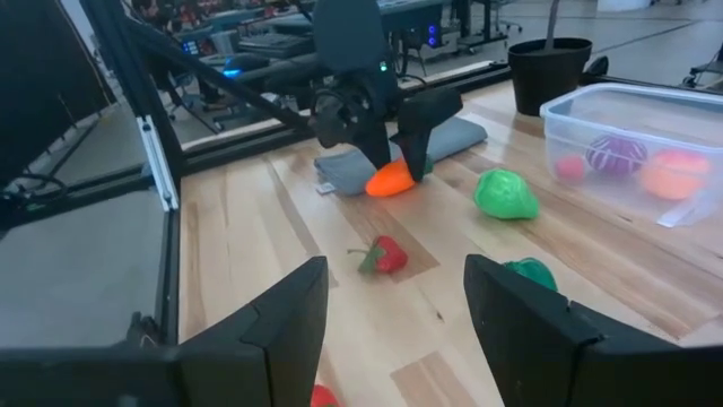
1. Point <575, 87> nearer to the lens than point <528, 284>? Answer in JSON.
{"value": false}
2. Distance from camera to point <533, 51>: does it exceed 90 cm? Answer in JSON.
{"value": false}
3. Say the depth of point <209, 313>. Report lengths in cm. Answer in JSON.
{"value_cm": 32.8}
